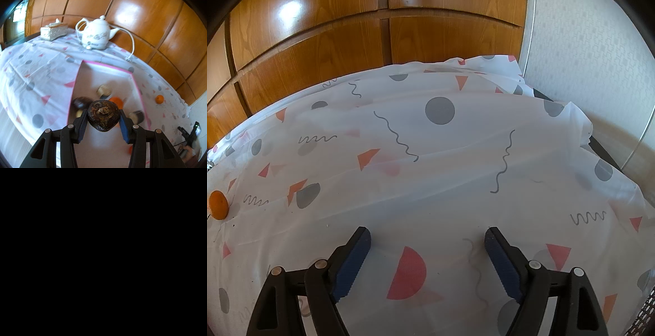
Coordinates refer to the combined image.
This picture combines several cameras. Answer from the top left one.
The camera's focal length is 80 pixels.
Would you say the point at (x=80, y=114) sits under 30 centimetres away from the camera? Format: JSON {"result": true}
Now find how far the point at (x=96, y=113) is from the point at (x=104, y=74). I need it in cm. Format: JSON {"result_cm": 18.7}
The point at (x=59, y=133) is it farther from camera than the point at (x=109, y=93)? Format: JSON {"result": false}
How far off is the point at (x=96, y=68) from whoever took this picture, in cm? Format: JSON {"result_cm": 26.2}
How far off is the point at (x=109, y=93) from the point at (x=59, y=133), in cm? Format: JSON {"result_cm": 14.8}
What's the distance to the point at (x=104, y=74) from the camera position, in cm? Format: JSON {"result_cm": 26.7}
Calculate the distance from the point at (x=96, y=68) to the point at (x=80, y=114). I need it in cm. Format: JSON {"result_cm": 17.3}
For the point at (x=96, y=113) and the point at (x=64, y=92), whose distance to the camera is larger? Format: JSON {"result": "point at (x=64, y=92)"}
